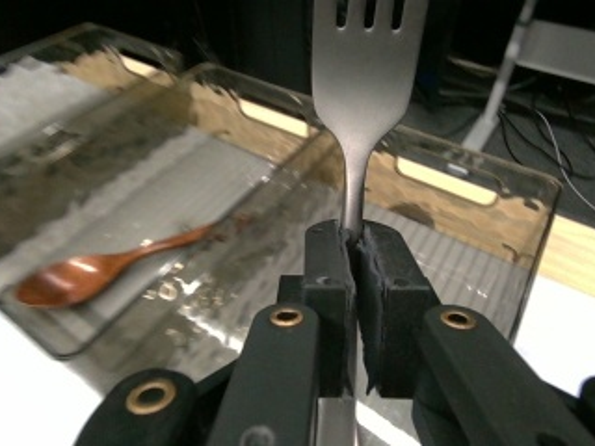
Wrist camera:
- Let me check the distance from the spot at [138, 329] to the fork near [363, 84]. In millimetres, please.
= 196
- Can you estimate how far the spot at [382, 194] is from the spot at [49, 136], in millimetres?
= 277
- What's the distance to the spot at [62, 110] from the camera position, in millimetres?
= 467
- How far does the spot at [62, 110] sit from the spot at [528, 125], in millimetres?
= 1551
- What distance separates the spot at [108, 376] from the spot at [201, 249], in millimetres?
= 85
